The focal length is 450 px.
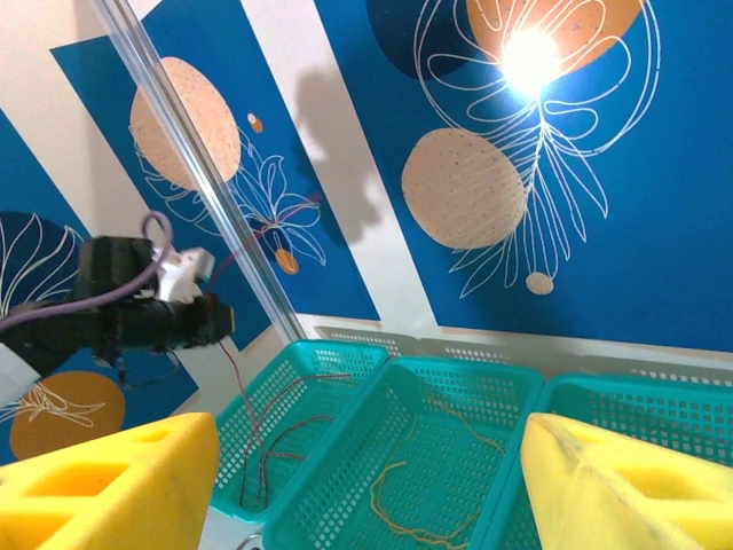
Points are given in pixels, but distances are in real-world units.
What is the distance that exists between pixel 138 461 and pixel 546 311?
60.5 cm

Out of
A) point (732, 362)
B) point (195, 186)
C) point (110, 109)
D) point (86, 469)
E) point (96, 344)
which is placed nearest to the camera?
point (86, 469)

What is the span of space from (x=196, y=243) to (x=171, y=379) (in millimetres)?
262

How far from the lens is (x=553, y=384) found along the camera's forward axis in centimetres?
57.5

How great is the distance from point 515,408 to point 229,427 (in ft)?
1.625

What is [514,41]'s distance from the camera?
445 mm

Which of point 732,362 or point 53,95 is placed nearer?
point 732,362

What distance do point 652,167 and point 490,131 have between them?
16.7 cm

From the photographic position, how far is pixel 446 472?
0.644 meters

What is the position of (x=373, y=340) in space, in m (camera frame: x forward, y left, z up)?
(0.887, -0.019, -0.129)

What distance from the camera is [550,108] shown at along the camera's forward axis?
459mm

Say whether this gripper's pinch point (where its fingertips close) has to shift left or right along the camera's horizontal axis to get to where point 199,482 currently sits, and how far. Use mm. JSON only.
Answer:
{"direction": "left", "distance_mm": 33}

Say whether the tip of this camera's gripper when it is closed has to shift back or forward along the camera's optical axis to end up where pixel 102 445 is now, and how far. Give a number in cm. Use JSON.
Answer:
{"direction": "back", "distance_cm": 1.8}

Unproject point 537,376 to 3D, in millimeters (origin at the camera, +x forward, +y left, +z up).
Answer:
(598, -231, -135)

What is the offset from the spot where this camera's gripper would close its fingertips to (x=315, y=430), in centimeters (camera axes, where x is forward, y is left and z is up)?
(73.7, 9.1, -25.3)

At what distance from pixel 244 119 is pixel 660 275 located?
25.07 inches

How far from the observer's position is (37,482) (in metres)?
0.065

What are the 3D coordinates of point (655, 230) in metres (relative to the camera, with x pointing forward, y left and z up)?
(0.466, -0.304, 0.046)

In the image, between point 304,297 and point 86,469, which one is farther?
point 304,297

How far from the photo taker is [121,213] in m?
0.774

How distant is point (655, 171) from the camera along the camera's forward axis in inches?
17.14

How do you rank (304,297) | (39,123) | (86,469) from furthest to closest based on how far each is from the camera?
(304,297), (39,123), (86,469)

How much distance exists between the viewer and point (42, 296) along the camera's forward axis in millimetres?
690

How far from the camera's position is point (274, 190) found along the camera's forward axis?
2.637ft

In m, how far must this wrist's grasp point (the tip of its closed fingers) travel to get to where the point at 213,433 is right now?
0.033

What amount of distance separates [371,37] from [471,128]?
0.162 m

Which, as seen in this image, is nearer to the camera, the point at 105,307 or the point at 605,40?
the point at 605,40
